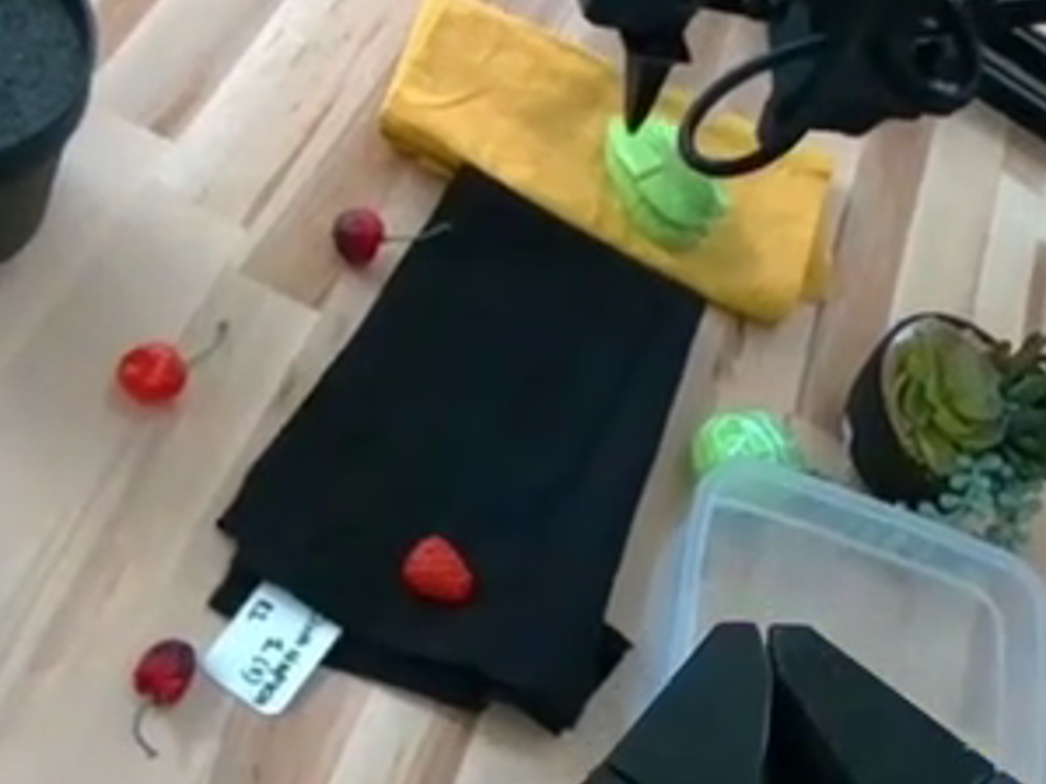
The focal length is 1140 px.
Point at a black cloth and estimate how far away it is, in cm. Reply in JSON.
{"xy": [474, 435], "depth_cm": 49.9}
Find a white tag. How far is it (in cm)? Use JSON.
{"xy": [264, 656], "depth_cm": 43.1}
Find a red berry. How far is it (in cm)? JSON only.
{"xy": [358, 232], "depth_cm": 50.5}
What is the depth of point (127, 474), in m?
0.438
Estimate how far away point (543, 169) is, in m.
0.569
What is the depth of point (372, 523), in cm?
46.4
